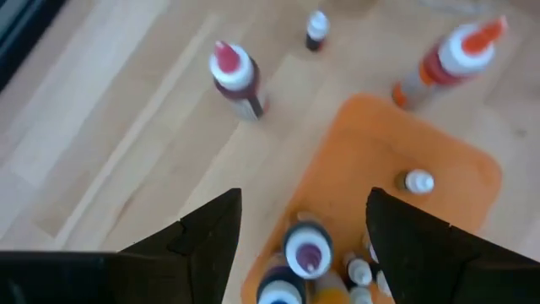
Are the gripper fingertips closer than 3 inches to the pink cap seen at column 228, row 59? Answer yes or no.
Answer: No.
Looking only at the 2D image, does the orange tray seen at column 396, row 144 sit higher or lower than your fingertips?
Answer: Higher.
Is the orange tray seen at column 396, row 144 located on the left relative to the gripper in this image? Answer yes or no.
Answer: No.
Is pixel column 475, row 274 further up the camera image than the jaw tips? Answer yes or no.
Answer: No.
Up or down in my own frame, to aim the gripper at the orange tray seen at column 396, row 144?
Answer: Down.
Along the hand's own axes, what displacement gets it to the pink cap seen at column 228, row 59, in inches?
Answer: Left by 1.5 inches; up by 2.1 inches; forward by 3.5 inches.
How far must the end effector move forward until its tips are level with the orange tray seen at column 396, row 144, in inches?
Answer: 6.3 inches.
